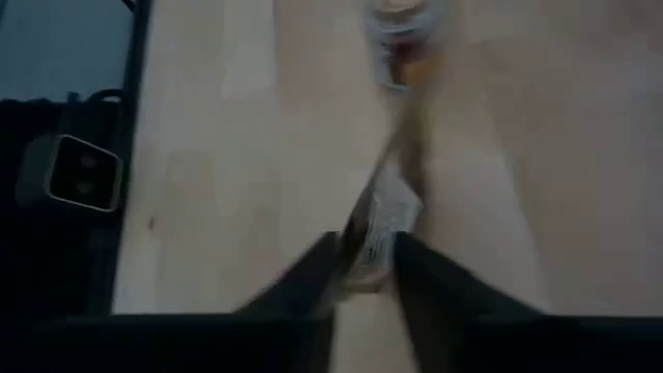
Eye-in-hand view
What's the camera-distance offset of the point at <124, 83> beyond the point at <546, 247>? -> Roughly 12.2 cm
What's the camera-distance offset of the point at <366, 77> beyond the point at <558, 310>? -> Roughly 6.9 cm
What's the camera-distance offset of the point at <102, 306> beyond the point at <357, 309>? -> Roughly 4.1 cm
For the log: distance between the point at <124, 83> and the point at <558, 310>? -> Roughly 34.0 cm
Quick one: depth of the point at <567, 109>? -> Roughly 17.8 cm
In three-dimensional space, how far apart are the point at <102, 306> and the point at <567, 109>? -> Roughly 30.2 cm
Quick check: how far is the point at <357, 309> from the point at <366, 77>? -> Roughly 14.3 cm
